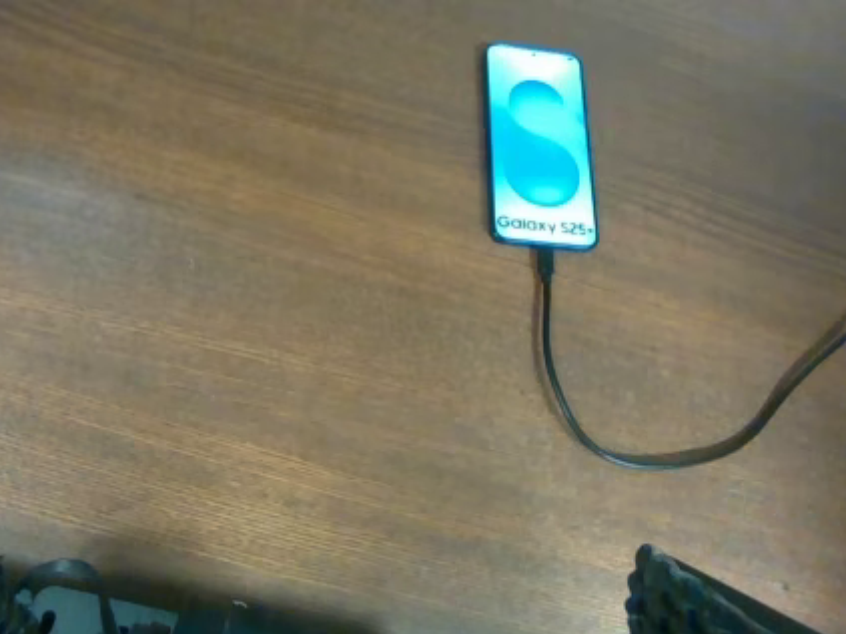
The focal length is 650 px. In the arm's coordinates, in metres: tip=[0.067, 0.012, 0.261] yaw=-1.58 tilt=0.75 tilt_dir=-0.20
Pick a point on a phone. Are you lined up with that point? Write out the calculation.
Phone: at (538, 131)
Where the gripper would land, going straight down: (240, 560)
Error right in the image ≈ 0.195 m
Error up in the image ≈ 0.291 m
Image right, in the arm's axes = (cos(yaw), sin(yaw)) = (cos(-1.58), sin(-1.58)) = (-0.009, -1.000)
Image up, in the arm's axes = (-sin(yaw), cos(yaw)) = (1.000, -0.009)
Move = error right × image right + error up × image up = 0.195 × (-0.009, -1.000) + 0.291 × (1.000, -0.009) = (0.289, -0.198) m
Target = tip + move = (0.067, 0.012) + (0.289, -0.198) = (0.356, -0.186) m
Length of the move = √(0.289² + (-0.198)²) = 0.350 m
Lined up (within 0.02 m)? 0.350 ≥ 0.02, so no
